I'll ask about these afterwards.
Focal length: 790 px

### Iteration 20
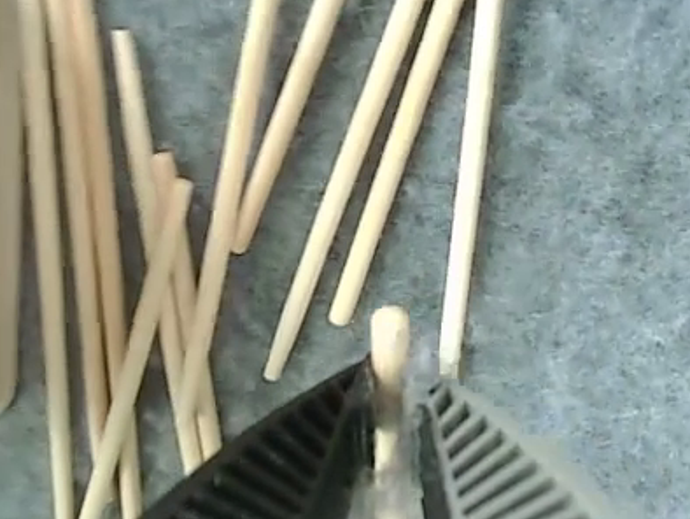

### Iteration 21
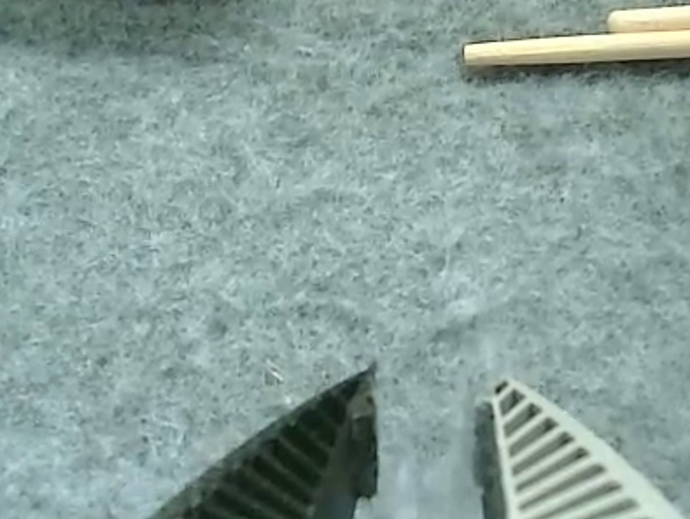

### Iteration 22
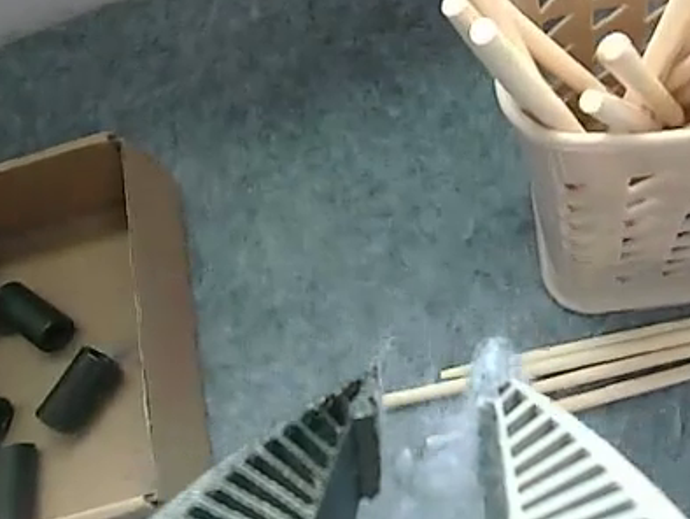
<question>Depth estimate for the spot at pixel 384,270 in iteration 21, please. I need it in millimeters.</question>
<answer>165</answer>
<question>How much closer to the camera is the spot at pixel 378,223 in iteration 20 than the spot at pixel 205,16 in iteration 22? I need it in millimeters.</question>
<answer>209</answer>

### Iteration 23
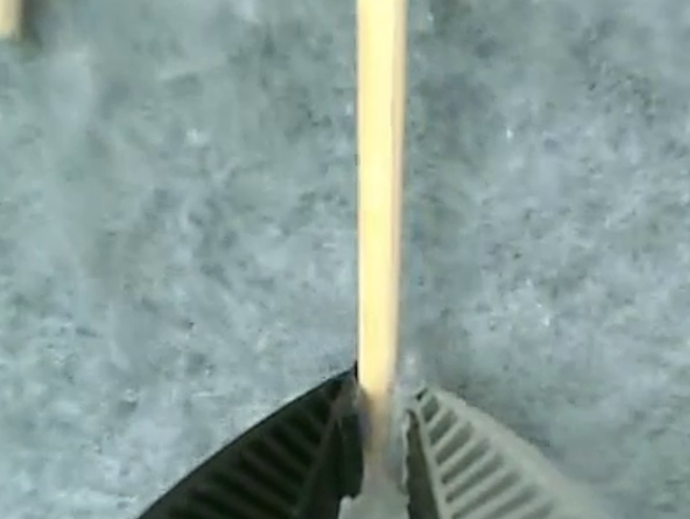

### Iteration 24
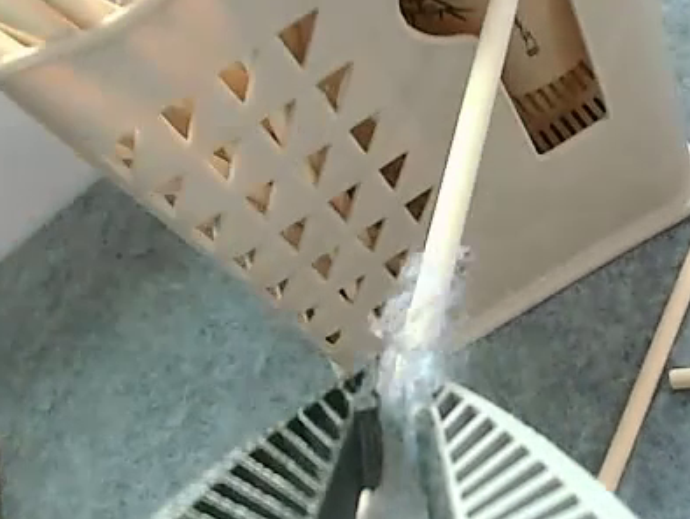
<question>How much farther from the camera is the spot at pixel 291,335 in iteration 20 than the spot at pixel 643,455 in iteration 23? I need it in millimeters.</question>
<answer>75</answer>
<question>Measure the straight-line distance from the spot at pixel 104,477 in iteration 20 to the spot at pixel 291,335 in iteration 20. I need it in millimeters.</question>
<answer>73</answer>
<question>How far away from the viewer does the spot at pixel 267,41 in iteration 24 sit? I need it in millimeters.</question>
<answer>169</answer>
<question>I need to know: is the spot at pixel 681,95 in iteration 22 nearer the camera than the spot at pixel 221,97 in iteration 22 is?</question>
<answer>Yes</answer>
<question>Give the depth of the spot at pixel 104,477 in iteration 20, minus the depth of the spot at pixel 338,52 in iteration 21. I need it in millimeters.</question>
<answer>52</answer>
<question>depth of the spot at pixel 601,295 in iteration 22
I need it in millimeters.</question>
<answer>285</answer>
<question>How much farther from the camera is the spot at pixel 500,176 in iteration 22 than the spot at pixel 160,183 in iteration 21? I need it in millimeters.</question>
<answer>145</answer>
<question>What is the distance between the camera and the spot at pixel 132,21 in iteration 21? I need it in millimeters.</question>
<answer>198</answer>
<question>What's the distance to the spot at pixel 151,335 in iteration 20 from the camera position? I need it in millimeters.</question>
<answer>215</answer>
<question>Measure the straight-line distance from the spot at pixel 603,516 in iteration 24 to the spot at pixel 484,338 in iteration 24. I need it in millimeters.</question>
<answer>170</answer>
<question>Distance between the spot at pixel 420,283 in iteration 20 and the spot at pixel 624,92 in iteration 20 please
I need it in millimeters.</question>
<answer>67</answer>
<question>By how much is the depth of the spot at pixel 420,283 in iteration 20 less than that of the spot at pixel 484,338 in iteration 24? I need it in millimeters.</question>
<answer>60</answer>
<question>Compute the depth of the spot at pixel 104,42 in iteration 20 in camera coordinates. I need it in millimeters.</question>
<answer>193</answer>
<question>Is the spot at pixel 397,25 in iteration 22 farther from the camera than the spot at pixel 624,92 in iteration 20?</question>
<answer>Yes</answer>
